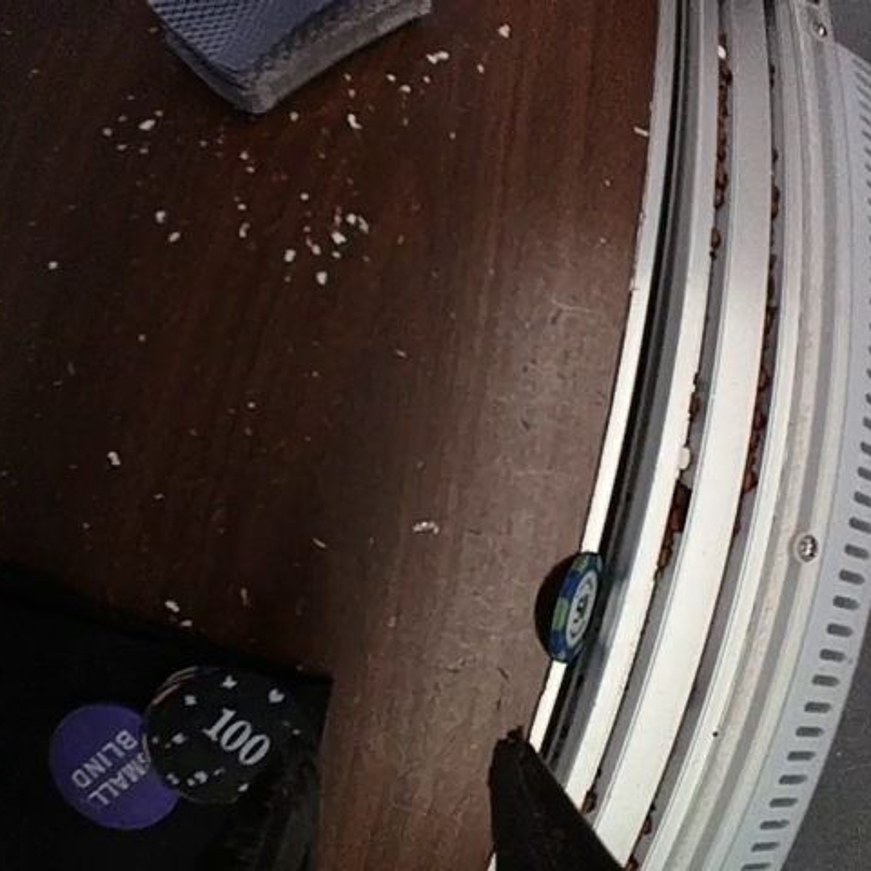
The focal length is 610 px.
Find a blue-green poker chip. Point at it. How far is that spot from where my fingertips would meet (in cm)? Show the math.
Where the fingertips would meet: pixel (406, 765), depth: about 9.3 cm
Blue-green poker chip: pixel (577, 594), depth: about 19.2 cm
Ahead = object depth - fingertip depth = 19.2 - 9.3 = 9.9 cm
Right of the fingertips: about 5.7 cm
Down from the fingertips: about -0.6 cm
Total distance = sqrt(ahead^2 + right^2 + down^2) = sqrt(9.9^2 + 5.7^2 + (-0.6)^2) = 11.4 cm
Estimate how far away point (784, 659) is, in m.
0.198
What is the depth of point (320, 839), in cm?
18.0
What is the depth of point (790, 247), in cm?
21.1
